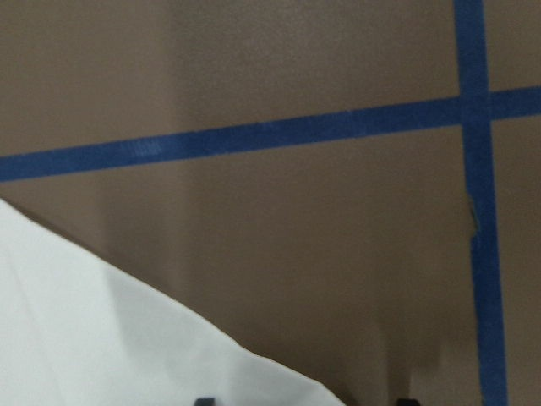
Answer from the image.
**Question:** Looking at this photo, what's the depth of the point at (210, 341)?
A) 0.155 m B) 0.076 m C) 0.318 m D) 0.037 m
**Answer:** A

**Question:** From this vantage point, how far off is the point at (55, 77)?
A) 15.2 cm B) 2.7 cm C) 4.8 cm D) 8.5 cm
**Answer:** A

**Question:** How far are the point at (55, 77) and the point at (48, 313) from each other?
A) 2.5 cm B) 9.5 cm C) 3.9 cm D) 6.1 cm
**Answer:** B

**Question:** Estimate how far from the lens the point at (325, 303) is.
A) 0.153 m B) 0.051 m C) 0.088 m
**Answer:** A

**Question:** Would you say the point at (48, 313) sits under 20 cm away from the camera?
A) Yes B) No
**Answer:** A

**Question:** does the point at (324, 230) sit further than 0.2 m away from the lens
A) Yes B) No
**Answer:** B

